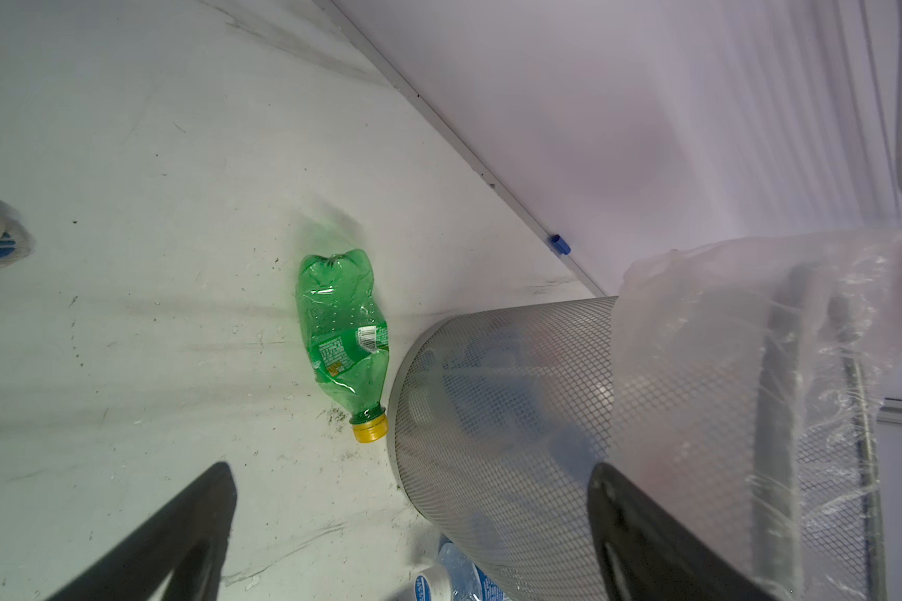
Operator: The green bottle — how long is it (centimetres)? Tell me briefly.
Robot: It's about 14.8 centimetres long.
Operator: Depth estimate for the green bottle, please. Give it in centimetres. Tell me briefly.
Robot: Depth: 29.8 centimetres.
